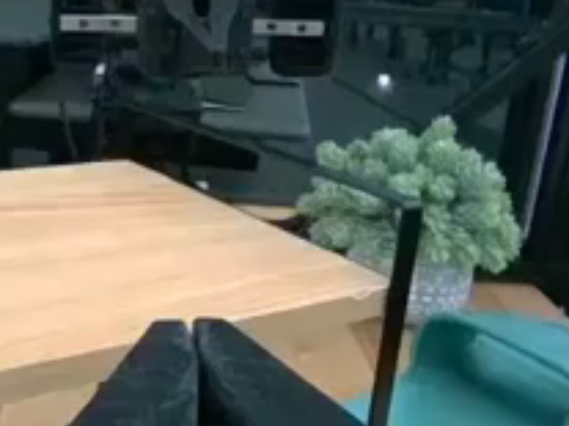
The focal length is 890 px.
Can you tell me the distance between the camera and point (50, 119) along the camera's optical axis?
104.6 centimetres

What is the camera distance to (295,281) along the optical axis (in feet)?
1.140

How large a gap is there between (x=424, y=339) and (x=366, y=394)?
58mm

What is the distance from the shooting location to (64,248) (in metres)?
0.352

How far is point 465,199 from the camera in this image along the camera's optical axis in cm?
67.9

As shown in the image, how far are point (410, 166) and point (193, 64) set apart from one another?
204mm

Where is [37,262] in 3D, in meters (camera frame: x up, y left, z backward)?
(-0.019, 0.095, -0.331)

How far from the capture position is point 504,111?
829mm

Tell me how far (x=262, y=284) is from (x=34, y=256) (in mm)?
89

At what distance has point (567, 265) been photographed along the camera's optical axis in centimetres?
83.2

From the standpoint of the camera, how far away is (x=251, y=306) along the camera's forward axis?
1.052 feet

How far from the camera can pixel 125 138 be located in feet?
2.421

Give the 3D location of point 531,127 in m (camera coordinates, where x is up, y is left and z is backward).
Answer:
(0.076, -0.212, -0.844)

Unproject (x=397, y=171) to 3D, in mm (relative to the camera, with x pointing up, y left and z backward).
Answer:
(30, -77, -676)

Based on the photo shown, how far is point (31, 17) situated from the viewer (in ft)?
4.049
